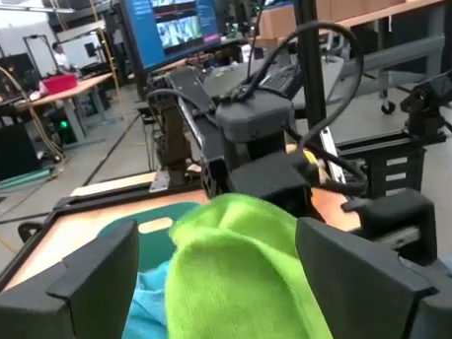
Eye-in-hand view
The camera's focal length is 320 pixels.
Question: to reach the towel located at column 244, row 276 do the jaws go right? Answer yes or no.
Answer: Yes.

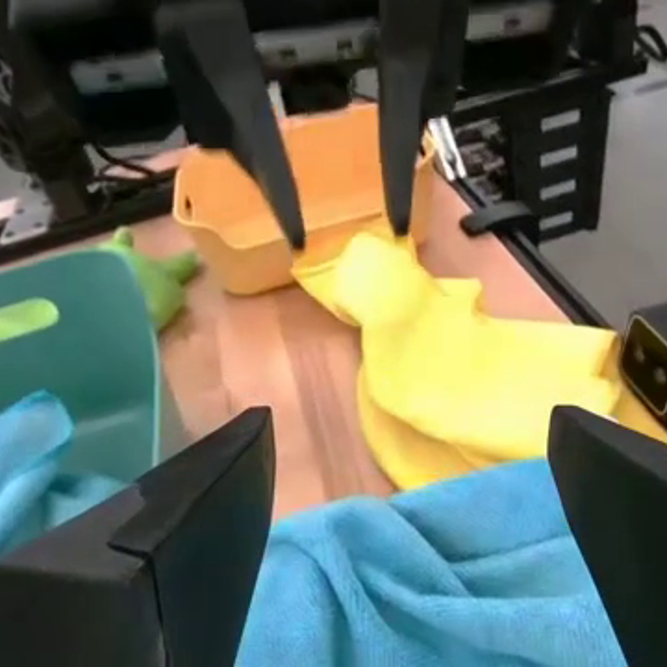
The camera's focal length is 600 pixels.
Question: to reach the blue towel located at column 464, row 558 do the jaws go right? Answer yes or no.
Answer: Yes.

